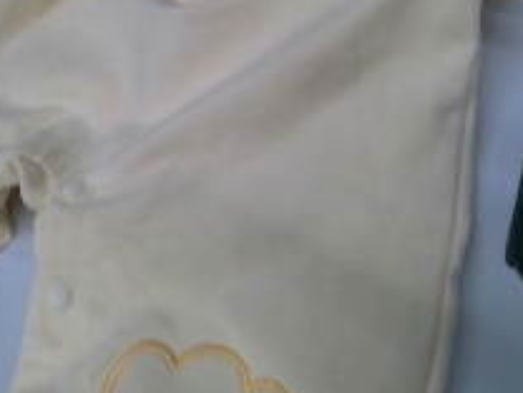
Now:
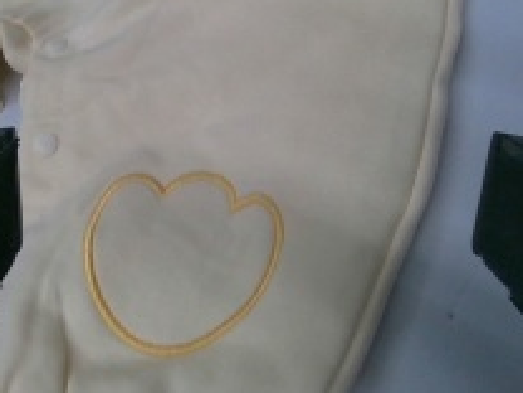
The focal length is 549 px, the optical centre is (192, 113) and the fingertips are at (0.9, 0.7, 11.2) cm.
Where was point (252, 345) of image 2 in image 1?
out of view
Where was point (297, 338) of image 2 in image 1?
out of view
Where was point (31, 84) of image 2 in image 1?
[47, 230]
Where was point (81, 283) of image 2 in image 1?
out of view
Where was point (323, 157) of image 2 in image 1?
[336, 346]
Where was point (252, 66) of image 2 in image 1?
[267, 237]
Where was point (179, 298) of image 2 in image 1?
out of view
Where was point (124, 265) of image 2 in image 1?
out of view
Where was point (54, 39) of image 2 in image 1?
[71, 180]
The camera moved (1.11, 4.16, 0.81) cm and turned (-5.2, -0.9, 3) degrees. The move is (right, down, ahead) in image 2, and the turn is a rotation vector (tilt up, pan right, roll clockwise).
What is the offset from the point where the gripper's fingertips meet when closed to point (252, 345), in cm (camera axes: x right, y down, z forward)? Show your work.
Same point in image 1: out of view, so can't triangulate
Depth by eye ≈ 14.6 cm
Right of the camera = (x − centre x) × depth / focal length = (252 − 192) × 14.6 / 549 = 1.6 cm
Down from the camera = (y − centre y) × depth / focal length = (345 − 113) × 14.6 / 549 = 6.2 cm
From the fingertips = (right, down, depth) − fingertips = (1.6, 6.2, 14.6) − (0.9, 0.7, 11.2) = (0.7, 5.5, 3.4) cm
Is that point where the fingertips would close? no
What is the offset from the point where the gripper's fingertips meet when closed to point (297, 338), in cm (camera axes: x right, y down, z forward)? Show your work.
Same point in image 1: out of view, so can't triangulate
Depth by eye ≈ 14.4 cm
Right of the camera = (x − centre x) × depth / focal length = (297 − 192) × 14.4 / 549 = 2.8 cm
Down from the camera = (y − centre y) × depth / focal length = (338 − 113) × 14.4 / 549 = 5.9 cm
From the fingertips = (right, down, depth) − fingertips = (2.8, 5.9, 14.4) − (0.9, 0.7, 11.2) = (1.9, 5.2, 3.2) cm
Is that point where the fingertips would close? no
